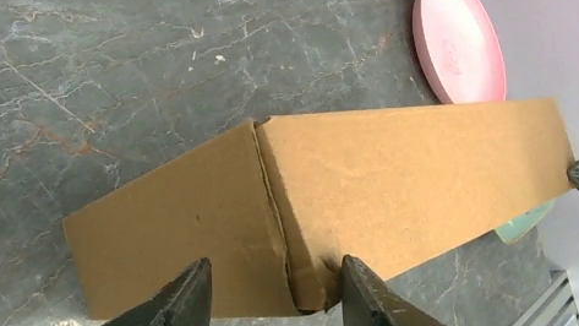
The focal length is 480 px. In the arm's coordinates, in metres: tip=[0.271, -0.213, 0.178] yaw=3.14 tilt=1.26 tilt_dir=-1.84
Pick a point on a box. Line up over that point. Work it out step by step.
Box: pixel (285, 195)
Where the gripper would land: (274, 269)
Offset right in the picture ≈ -0.007 m (measured in the arm's xy plane; from this camera angle, the point appears right of the landing spot)
Offset up in the picture ≈ 0.019 m
Picture right, in the arm's axes = (cos(yaw), sin(yaw)) = (cos(3.14), sin(3.14)) = (-1.000, 0.002)
Picture up, in the arm's axes = (-sin(yaw), cos(yaw)) = (-0.002, -1.000)
Move = offset right · picture right + offset up · picture up = -0.007 · (-1.000, 0.002) + 0.019 · (-0.002, -1.000) = (0.007, -0.019) m
Goal = tip + move = (0.271, -0.213) + (0.007, -0.019) = (0.278, -0.232) m
Distance to move = √(0.007² + (-0.019)²) = 0.02025 m
Already lined up (within 0.02 m)? 0.02025 ≥ 0.02, so no
